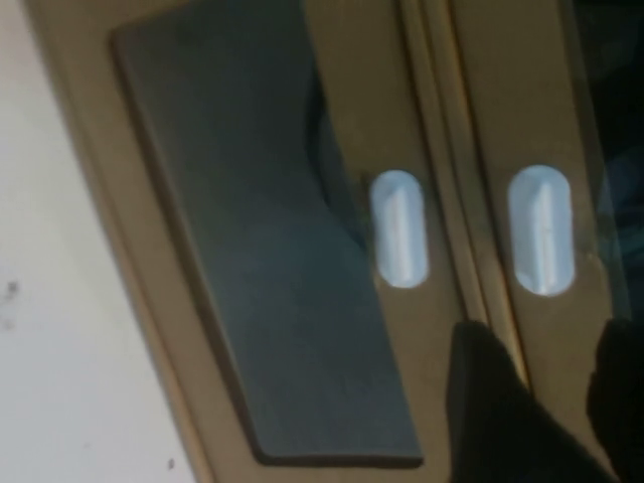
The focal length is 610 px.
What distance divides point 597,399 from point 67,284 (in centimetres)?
19.1

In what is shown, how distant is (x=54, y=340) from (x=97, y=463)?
51 mm

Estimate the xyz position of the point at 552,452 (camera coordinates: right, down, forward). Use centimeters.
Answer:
(2.6, 2.3, 6.8)

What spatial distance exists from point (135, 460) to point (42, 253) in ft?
0.304

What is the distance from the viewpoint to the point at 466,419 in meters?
0.078

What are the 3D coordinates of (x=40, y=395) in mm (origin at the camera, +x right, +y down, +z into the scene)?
(-99, 53, 221)

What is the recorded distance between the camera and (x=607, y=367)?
113 millimetres

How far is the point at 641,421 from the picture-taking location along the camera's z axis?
0.333 ft

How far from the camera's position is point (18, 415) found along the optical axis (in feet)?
0.698

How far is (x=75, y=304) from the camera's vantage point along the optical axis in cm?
23.8

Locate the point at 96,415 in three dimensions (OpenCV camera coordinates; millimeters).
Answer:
(-85, 65, 239)

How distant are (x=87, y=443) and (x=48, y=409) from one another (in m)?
0.021

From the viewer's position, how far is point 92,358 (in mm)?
241

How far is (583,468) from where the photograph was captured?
2.51 inches

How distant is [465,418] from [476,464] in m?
0.013

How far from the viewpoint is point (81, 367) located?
9.29 inches

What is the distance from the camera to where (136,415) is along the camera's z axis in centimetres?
25.6
